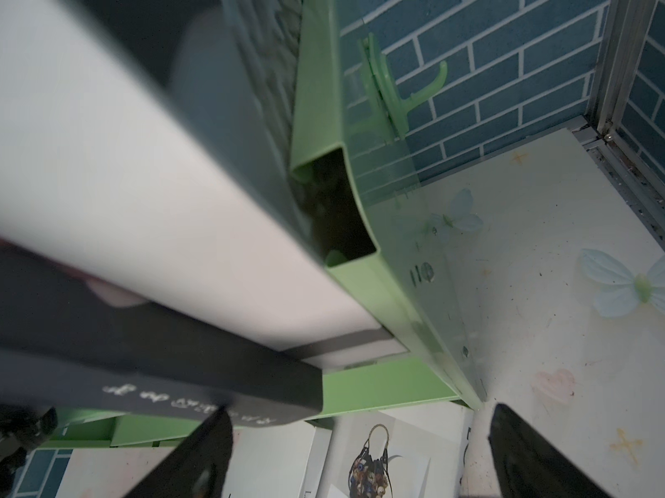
Prompt: Checking: how far is the surface at <303, 411> from my camera right now? No need to be exact.
Response: about 112 millimeters

Prompt: Checking: how far is the surface at <545, 377> from my camera right now? No need to be exact.
Response: about 292 millimeters

Prompt: Checking: how far is the surface at <333, 279> from my camera right now? No need to be exact.
Response: about 66 millimeters

Prompt: Checking: how far is the surface at <488, 157> from my camera right now? No need to be exact.
Response: about 479 millimeters

Prompt: Checking: how far is the surface at <599, 53> from my camera right now? No need to be exact.
Response: about 370 millimeters

Prompt: Checking: how far is the surface at <394, 472> from my camera right now? No need to be exact.
Response: about 288 millimeters

